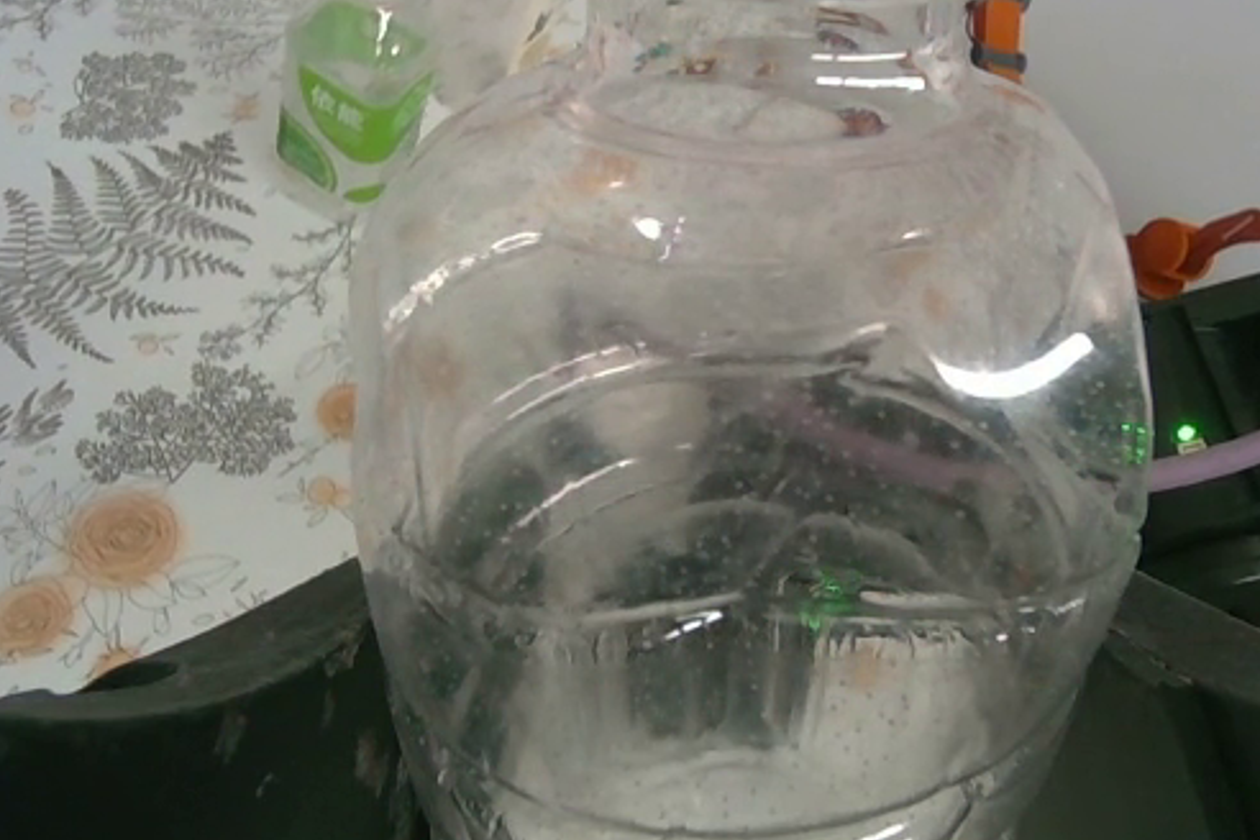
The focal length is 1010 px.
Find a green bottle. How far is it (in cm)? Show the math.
Location: (352, 93)
Opposite edges: (286, 49), (432, 63)
Size in pixels = sqrt((432 - 286)**2 + (63 - 49)**2) = 147 px
Real size ~ 6.3 cm
Depth = focal length * real size / size in pixels = 1010 * 6.3 / 147 = 43.3 cm
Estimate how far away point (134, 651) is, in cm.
38.7
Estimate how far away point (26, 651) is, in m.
0.37
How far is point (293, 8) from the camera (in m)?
0.58
